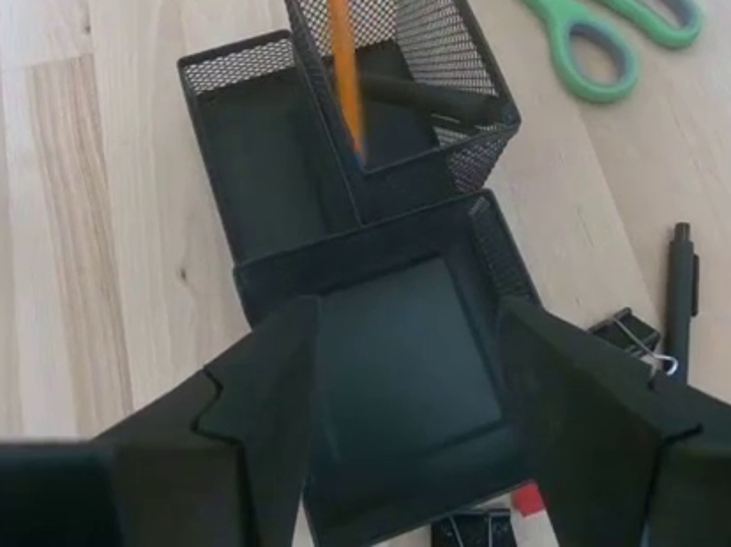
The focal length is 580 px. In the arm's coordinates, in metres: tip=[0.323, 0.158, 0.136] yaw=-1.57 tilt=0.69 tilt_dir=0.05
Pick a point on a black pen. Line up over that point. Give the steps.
Black pen: pixel (680, 293)
Where the gripper would land: (406, 379)
Gap right in the picture ≈ 0.124 m
Gap up in the picture ≈ 0.038 m
Picture right, in the arm's axes = (cos(yaw), sin(yaw)) = (cos(-1.57), sin(-1.57)) = (0.001, -1.000)
Picture up, in the arm's axes = (-sin(yaw), cos(yaw)) = (1.000, 0.001)
Move = gap right × picture right + gap up × picture up = 0.124 × (0.001, -1.000) + 0.038 × (1.000, 0.001) = (0.038, -0.124) m
Goal = tip + move = (0.323, 0.158) + (0.038, -0.124) = (0.361, 0.034) m
Distance to move = √(0.038² + (-0.124)²) = 0.130 m
Lined up already (within 0.02 m)? 0.130 ≥ 0.02, so no
